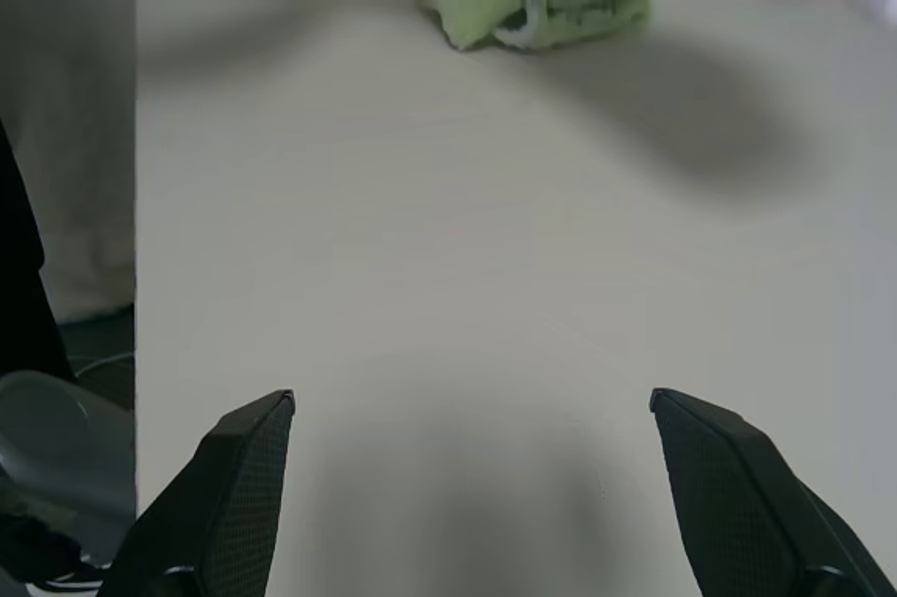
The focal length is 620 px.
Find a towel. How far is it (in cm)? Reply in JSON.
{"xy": [522, 24], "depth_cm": 39.1}
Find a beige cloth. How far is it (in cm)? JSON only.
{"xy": [58, 58], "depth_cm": 88.1}
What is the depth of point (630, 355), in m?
0.24
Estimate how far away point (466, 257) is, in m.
0.28
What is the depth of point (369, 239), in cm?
28.7
